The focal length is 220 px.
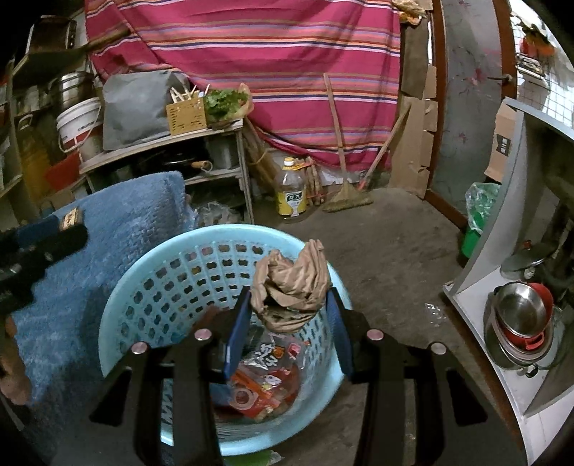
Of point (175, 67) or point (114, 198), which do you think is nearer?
point (114, 198)

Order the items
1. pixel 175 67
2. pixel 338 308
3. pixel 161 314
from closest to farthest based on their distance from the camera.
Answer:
pixel 338 308
pixel 161 314
pixel 175 67

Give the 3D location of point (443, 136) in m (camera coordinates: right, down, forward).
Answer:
(0.965, -0.614, 1.013)

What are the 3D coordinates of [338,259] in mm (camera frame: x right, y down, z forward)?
(220, 106, 946)

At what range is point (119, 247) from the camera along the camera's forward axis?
25.1 centimetres

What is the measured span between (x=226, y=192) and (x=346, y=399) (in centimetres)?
100.9

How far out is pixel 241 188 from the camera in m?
0.865

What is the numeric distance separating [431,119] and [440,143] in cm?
17.0

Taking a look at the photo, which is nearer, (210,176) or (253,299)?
(253,299)

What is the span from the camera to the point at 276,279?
108 millimetres

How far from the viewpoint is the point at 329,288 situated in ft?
0.383

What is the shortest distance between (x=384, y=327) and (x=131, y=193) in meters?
0.841

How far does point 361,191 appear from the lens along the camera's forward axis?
1.346 metres

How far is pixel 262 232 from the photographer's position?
265mm

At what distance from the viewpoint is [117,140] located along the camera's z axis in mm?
756

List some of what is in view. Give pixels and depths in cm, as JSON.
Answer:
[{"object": "crumpled brown paper bag", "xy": [292, 290], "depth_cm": 10.8}, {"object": "green bin", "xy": [477, 229], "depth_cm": 59.5}, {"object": "broom", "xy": [346, 199], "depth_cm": 127.8}, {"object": "oil bottle", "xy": [291, 192], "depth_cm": 108.2}, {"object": "striped pink cloth", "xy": [251, 54], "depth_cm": 83.3}, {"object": "pale blue basket", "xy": [118, 323], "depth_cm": 16.7}]

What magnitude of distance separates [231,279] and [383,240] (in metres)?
0.914

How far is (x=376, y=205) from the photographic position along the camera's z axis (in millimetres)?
1285
